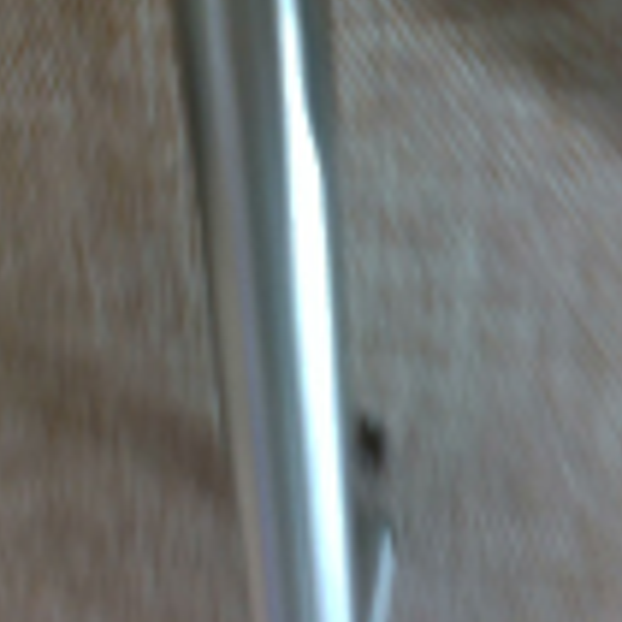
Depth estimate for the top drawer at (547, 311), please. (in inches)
3.5 in.
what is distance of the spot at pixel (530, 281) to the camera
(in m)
0.088 m.
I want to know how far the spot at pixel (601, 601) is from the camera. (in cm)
10.4 cm.
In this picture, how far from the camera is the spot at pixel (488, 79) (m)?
0.080 m.
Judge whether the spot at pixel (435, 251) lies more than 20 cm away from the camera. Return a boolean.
False
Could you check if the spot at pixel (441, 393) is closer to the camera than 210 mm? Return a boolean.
True
